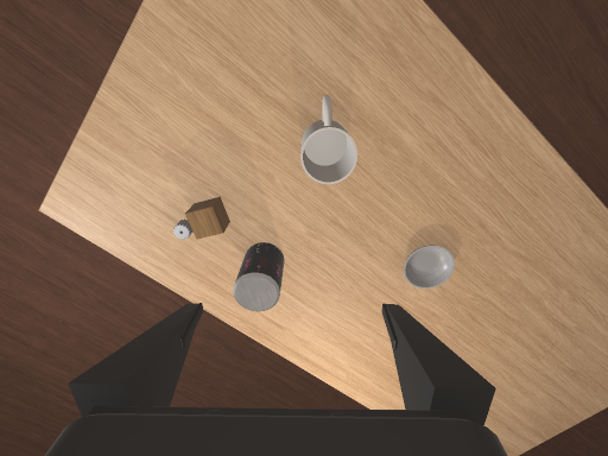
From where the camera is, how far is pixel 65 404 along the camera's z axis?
6.623 ft

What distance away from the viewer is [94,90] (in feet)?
4.097

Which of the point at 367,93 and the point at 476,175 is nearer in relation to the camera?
the point at 367,93

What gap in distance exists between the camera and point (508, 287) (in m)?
0.615

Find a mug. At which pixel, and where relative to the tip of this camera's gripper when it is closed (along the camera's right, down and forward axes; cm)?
[328, 149], offset (4.5, -16.4, 35.4)

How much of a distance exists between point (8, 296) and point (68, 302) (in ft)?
1.008

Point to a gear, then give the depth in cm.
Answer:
(182,229), 54.3 cm

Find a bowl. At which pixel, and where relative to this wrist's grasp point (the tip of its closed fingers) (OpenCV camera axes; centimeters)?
(429, 266), offset (24.1, 3.5, 44.3)

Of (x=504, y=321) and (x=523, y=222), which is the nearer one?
(x=523, y=222)

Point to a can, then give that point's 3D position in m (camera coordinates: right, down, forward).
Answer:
(259,277), at (-0.068, 0.075, 0.480)

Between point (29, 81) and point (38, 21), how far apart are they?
22.4 centimetres

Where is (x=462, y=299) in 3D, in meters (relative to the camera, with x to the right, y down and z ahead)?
(0.316, 0.143, 0.628)

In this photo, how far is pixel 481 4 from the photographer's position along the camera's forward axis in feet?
3.671

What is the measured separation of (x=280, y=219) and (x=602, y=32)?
1.455 m

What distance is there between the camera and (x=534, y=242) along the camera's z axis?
574 millimetres

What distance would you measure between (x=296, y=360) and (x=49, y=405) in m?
2.256

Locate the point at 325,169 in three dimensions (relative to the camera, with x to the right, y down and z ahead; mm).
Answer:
(34, -92, 494)

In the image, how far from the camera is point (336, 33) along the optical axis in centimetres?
44.1

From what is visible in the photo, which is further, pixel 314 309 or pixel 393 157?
pixel 314 309

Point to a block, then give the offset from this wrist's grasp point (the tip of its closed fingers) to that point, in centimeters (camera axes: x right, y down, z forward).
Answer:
(208, 217), offset (-14.8, -5.4, 35.7)

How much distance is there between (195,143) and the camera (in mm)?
506

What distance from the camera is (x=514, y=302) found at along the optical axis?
0.629 m
